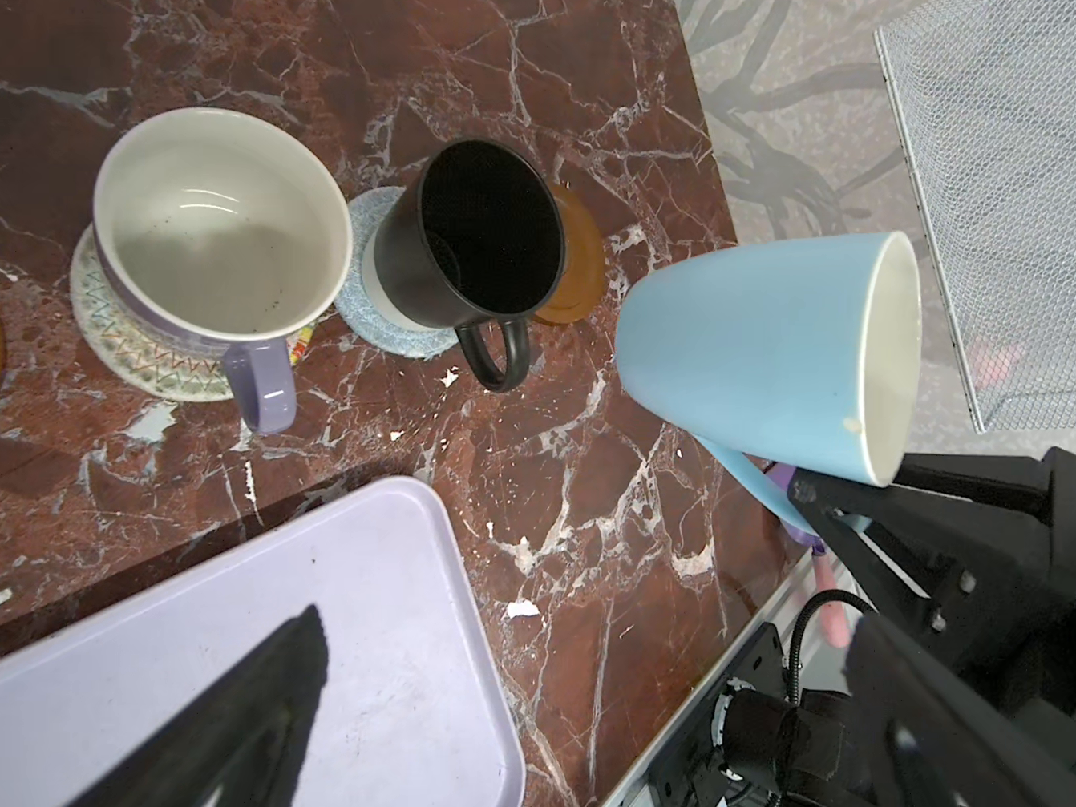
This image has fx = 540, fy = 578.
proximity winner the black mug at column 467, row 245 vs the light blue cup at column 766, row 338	The light blue cup.
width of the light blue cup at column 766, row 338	0.115 m.
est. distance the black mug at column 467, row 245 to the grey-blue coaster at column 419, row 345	0.068 m.
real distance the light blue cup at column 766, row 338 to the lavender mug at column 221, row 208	0.273 m.
